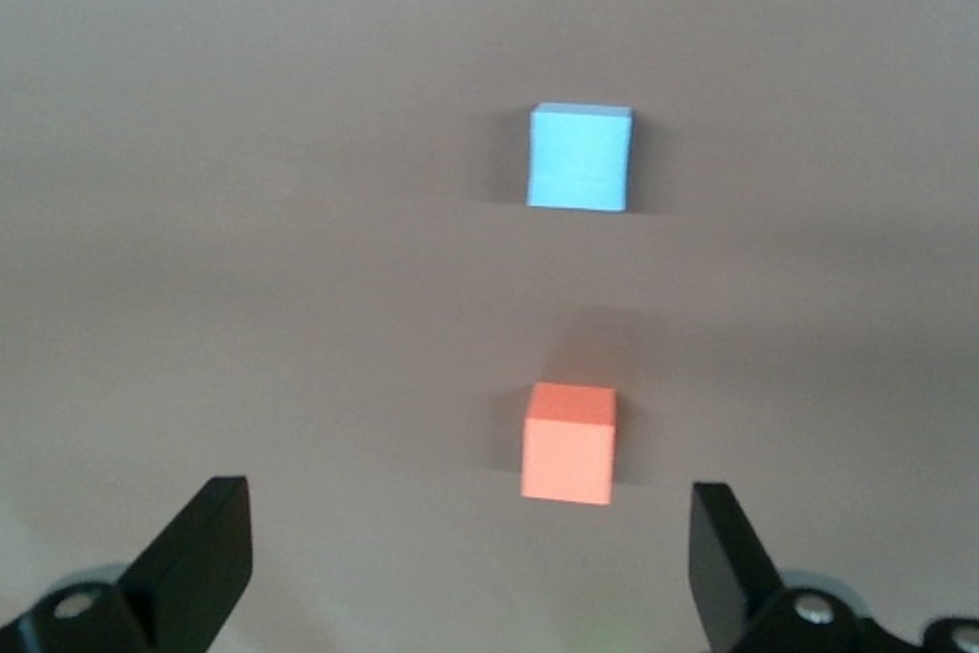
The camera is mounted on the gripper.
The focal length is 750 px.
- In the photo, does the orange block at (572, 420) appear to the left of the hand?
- No
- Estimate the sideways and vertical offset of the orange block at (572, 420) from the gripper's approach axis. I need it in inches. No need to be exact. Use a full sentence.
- In the end effector's frame, pointing the fingers straight at the orange block at (572, 420) calls for a shift of 2in right and 5in down.
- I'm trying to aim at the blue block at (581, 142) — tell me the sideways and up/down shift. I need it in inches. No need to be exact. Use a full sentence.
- The gripper is lined up with the blue block at (581, 142) once it moves 2in right and 3in up.
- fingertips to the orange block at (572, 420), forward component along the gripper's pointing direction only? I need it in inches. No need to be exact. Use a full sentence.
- The gripper's remaining advance to be level with the orange block at (572, 420) is 14in.
